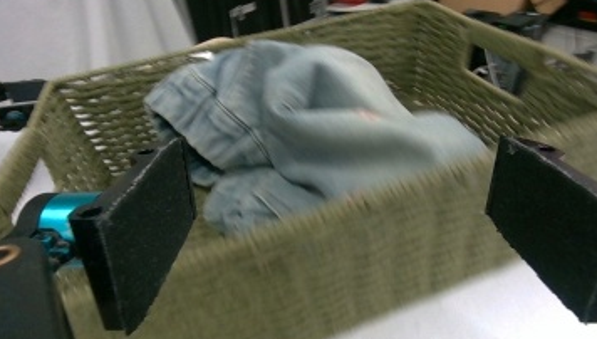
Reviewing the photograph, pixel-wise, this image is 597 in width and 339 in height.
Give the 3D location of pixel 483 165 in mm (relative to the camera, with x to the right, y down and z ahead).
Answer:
(94, -2, 181)

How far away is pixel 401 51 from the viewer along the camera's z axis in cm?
41.6

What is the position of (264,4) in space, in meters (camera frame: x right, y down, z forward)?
(-0.210, -1.025, 2.284)

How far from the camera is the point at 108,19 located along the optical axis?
67.62 inches

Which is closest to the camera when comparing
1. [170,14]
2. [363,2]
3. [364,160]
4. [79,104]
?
[364,160]

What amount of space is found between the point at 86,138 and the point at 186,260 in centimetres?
27.2

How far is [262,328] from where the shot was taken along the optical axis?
0.199 meters

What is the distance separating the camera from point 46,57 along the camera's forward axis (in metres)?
1.634

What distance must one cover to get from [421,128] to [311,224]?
125 mm

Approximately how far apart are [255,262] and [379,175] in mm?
114

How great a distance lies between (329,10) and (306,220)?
2.770 metres

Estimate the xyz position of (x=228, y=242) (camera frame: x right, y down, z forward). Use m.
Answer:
(-0.029, 0.031, 0.155)

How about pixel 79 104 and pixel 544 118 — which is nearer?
pixel 544 118

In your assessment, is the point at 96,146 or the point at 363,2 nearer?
the point at 96,146

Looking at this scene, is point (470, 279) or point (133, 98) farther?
point (133, 98)

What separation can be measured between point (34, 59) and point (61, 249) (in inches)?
76.85

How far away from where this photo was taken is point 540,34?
1.574 m

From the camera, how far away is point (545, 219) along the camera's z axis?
0.083m

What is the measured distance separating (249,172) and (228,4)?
2079 millimetres

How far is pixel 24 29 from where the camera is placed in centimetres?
155.8

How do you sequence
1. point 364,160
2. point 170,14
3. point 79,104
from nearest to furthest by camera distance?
point 364,160, point 79,104, point 170,14

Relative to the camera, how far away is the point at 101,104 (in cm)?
35.4

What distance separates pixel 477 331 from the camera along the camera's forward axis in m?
0.227
